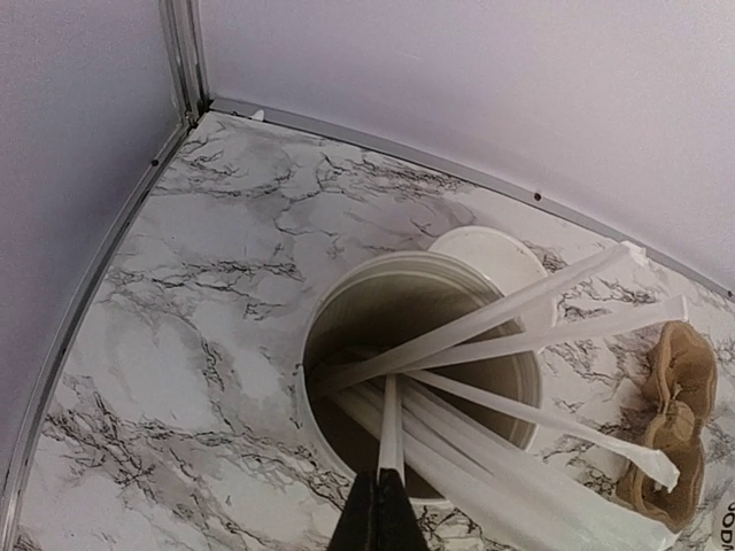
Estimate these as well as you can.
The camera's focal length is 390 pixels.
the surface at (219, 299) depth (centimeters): 30.1
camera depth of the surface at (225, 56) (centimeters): 36.4
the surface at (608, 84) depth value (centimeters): 28.9
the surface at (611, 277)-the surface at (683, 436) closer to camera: surface at (683, 436)
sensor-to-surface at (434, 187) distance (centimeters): 39.0
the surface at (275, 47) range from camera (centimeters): 34.7
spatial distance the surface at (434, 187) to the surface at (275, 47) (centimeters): 22.7
